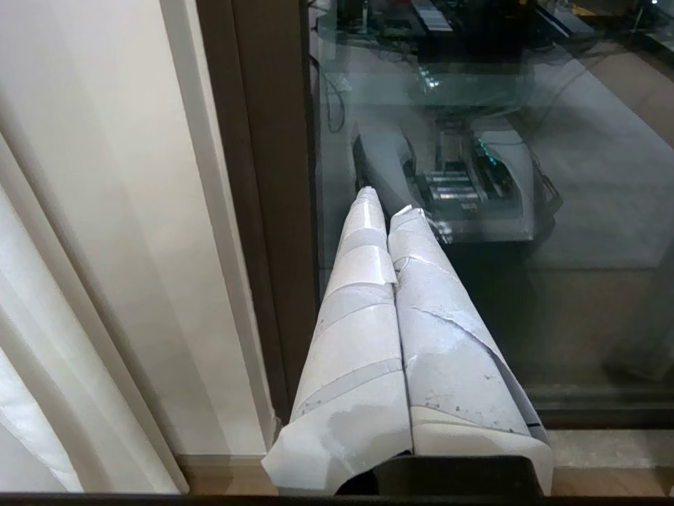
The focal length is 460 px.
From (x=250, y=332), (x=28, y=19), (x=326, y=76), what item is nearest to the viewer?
(x=28, y=19)

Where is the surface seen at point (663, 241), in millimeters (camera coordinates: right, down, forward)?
(492, -17, 670)

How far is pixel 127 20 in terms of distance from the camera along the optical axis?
36.9cm

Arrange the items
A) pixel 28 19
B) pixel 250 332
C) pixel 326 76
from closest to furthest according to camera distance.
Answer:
pixel 28 19 → pixel 326 76 → pixel 250 332

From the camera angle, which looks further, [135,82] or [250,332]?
[250,332]

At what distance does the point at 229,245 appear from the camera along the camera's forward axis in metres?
0.60

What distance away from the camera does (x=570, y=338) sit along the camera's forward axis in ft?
2.73

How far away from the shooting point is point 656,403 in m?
0.98

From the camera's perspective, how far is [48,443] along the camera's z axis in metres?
0.46

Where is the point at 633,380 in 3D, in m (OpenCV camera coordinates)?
(0.629, 0.271, 0.940)

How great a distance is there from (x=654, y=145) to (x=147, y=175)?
604 mm

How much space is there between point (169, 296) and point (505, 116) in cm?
47.0

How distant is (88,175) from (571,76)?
530 mm

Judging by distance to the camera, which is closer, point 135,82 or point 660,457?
point 135,82

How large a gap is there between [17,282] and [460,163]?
0.49 m

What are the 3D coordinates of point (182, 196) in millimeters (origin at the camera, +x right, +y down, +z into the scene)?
(-162, -59, 483)

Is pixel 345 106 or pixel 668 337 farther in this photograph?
pixel 668 337

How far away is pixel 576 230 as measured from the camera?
2.159 feet

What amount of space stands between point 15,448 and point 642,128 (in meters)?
0.79

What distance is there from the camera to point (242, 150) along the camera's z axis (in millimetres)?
538

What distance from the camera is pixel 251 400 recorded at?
0.77 m

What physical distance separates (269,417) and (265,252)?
1.389 ft

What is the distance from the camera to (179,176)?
1.532 ft
